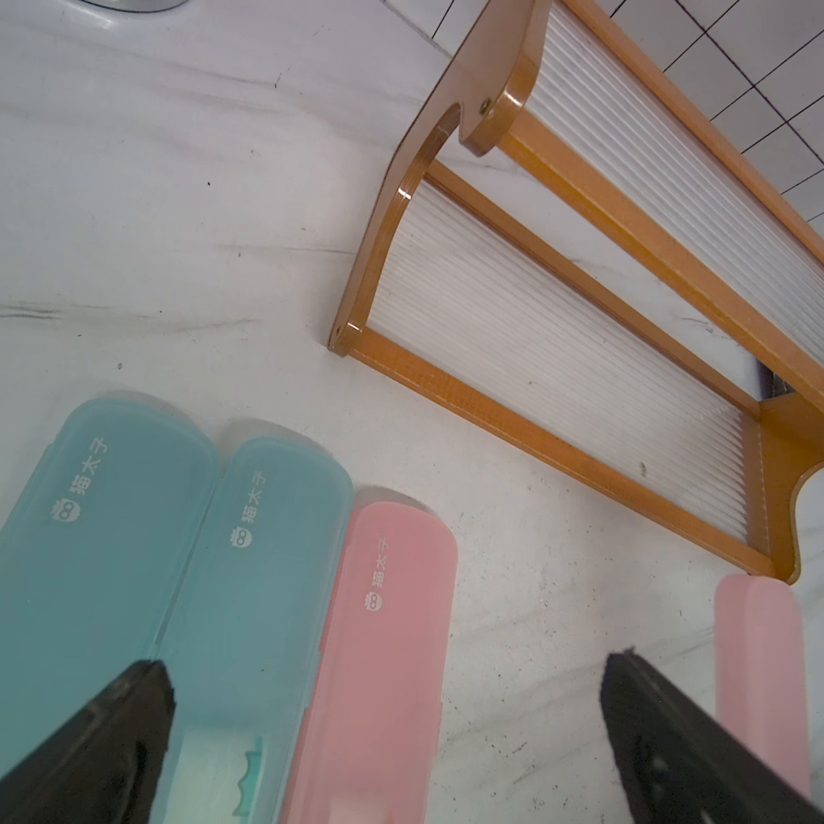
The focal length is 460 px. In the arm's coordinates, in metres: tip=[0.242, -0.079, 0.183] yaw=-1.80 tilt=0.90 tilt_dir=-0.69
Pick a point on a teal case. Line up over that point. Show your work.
Teal case: at (242, 636)
Where the gripper would land: (214, 617)
Error right in the picture ~ 0.014 m
Error up in the picture ~ -0.009 m
Picture right, in the arm's axes = (cos(yaw), sin(yaw)) = (cos(-1.80), sin(-1.80)) = (-0.227, -0.974)
Picture up, in the arm's axes = (-sin(yaw), cos(yaw)) = (0.974, -0.227)
Move = error right * picture right + error up * picture up = 0.014 * (-0.227, -0.974) + (-0.009) * (0.974, -0.227) = (-0.012, -0.012) m
New position = tip + move = (0.242, -0.079) + (-0.012, -0.012) = (0.230, -0.091) m
Distance to move = sqrt((-0.012)**2 + (-0.012)**2) = 0.017 m
Already lined up (within 0.02 m)? 0.017 < 0.02, so yes
